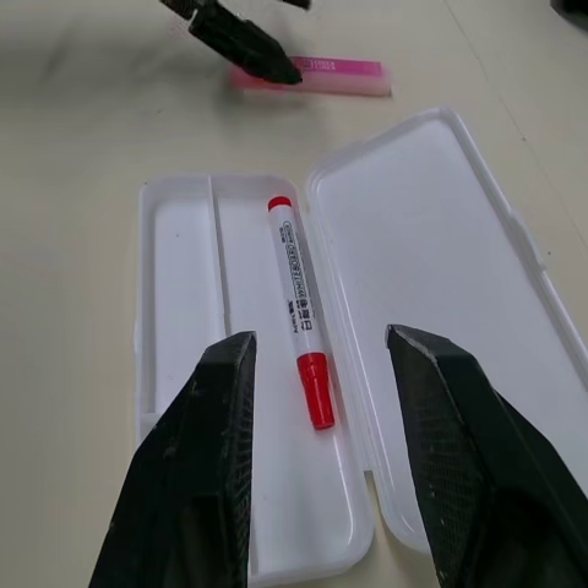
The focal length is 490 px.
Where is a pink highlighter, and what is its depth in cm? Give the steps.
Pixel: (327, 76)
Edges: (310, 91), (311, 58)
Apparent span = sqrt((311 - 310)^2 + (91 - 58)^2) = 33 px
True span: about 2.3 cm
Distance = focal length * true span / apparent span = 490 * 2.3 / 33 = 34.2 cm
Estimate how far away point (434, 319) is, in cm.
20.3
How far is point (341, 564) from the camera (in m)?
0.181
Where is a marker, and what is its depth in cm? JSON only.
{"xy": [311, 358], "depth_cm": 21.7}
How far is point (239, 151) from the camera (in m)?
0.292
